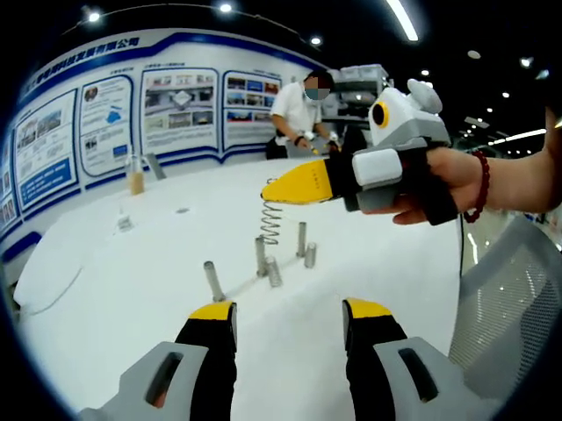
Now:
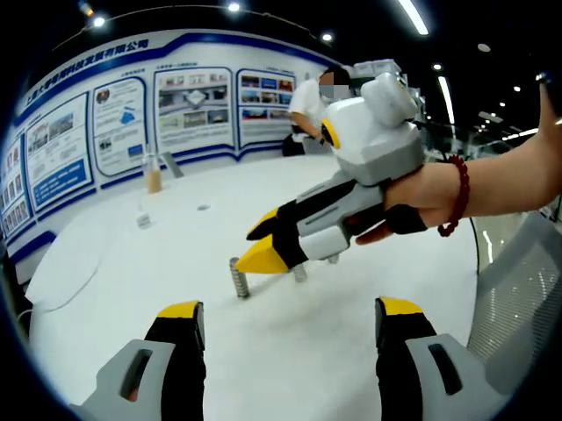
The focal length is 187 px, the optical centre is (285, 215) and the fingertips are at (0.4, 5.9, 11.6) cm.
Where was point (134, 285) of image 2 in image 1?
[116, 289]
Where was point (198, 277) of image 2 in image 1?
[175, 281]
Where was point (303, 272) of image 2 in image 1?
[278, 277]
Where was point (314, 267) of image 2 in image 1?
[290, 272]
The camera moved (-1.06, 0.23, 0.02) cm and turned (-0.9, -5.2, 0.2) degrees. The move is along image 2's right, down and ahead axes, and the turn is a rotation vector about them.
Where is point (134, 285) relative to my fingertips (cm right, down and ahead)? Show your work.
Same point in image 1: (116, 289)
Lens distortion: too large to triangulate
Depth by eye ≈ 20.5 cm
Right of the camera ≈ -23.6 cm
Down from the camera ≈ 11.1 cm
From the fingertips = (right, down, depth) - fingertips = (-23.6, 11.1, 20.5) - (0.4, 5.9, 11.6) = (-24.0, 5.2, 8.9) cm
Is that point where the fingertips would close? no
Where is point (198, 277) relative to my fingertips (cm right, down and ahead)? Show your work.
Same point in image 1: (175, 281)
Lens distortion: too large to triangulate
Depth by eye ≈ 23.8 cm
Right of the camera ≈ -12.7 cm
Down from the camera ≈ 9.1 cm
From the fingertips = (right, down, depth) - fingertips = (-12.7, 9.1, 23.8) - (0.4, 5.9, 11.6) = (-13.1, 3.2, 12.2) cm
Is that point where the fingertips would close? no
